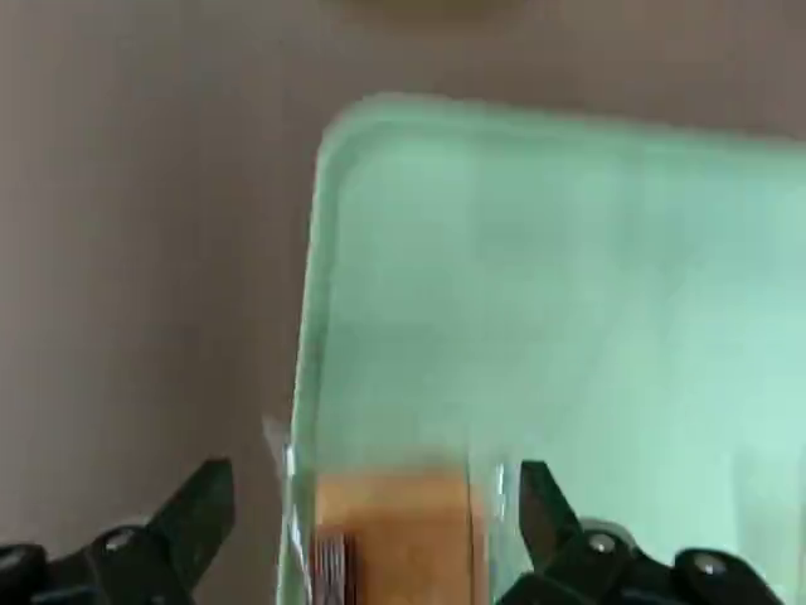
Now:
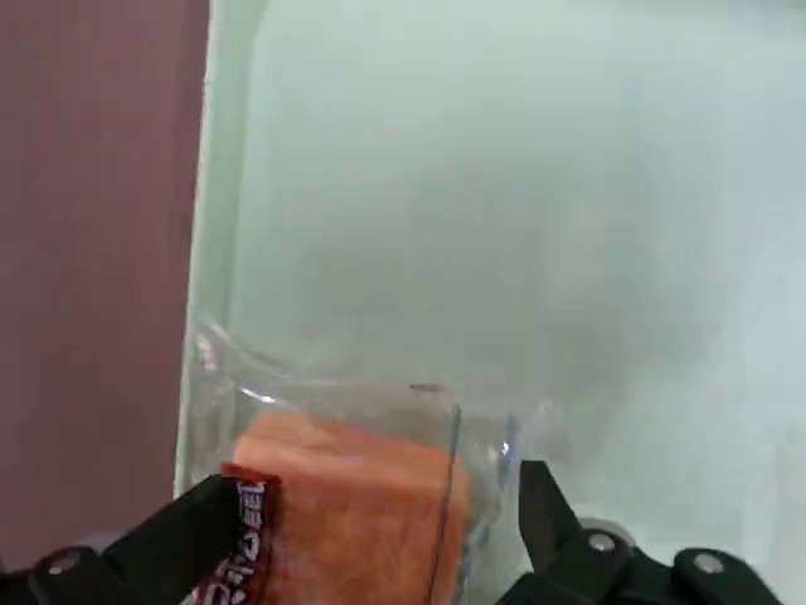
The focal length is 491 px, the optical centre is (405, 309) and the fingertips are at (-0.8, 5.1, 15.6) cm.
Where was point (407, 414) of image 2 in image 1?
[431, 457]
